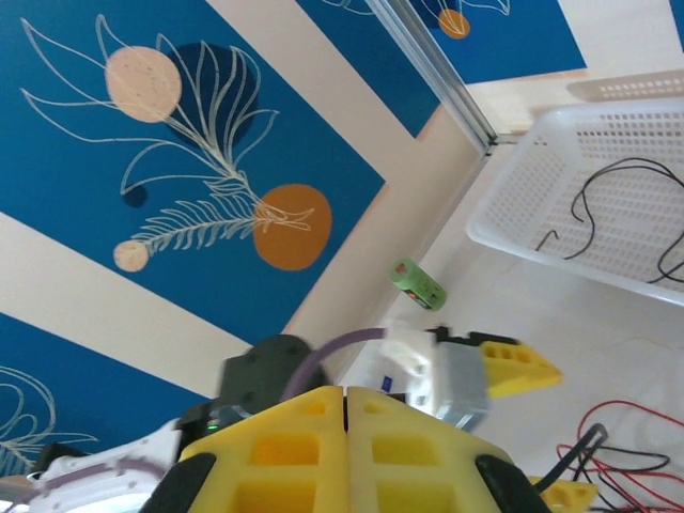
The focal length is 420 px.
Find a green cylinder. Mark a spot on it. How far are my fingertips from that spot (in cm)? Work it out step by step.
Where the fingertips would meet: pixel (345, 406), depth ≈ 9.4 cm
Green cylinder: pixel (412, 280), depth ≈ 70.0 cm
Forward = object depth - fingertip depth = 70.0 - 9.4 = 60.6 cm
Right of the fingertips ≈ 11.9 cm
Down from the fingertips ≈ 0.6 cm
Straight-line distance = √(forward² + right² + down²) = √(60.6² + 11.9² + 0.6²) = 61.8 cm
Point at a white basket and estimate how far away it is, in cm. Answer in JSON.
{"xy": [635, 205], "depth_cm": 59.4}
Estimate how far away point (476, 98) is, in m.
0.867
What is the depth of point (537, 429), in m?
0.533
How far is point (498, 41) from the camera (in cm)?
69.5
